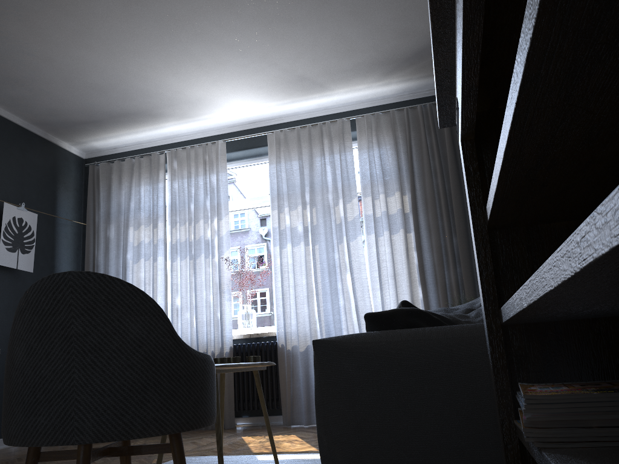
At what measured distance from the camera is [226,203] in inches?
209

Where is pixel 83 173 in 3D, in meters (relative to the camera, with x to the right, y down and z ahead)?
(-2.54, -0.76, 6.02)

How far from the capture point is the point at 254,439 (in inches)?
157

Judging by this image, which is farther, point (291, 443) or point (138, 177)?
point (138, 177)

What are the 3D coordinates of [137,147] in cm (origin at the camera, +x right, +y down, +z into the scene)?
(-189, -103, 589)

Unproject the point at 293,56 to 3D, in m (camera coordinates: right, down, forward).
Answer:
(-0.13, -1.52, 4.42)

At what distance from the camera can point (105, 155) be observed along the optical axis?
600 centimetres

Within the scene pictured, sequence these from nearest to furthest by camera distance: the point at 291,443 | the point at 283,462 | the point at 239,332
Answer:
the point at 283,462 → the point at 291,443 → the point at 239,332

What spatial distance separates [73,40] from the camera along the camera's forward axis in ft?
13.2

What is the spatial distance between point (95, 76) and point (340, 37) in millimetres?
2084

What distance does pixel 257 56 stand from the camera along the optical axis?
14.4ft

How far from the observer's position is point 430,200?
4.72m

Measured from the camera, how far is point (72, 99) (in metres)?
4.87

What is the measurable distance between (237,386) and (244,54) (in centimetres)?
292

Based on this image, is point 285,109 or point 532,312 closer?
point 532,312

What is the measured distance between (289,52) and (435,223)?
6.22 ft

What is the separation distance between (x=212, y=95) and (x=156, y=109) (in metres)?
0.61

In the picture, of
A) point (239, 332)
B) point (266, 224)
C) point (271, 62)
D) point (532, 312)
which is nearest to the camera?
point (532, 312)

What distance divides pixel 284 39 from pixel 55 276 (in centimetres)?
324

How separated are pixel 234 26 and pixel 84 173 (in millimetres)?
2968

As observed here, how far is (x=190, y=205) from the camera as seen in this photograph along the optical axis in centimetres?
534

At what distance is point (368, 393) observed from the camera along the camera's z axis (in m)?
1.39

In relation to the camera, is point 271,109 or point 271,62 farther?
point 271,109
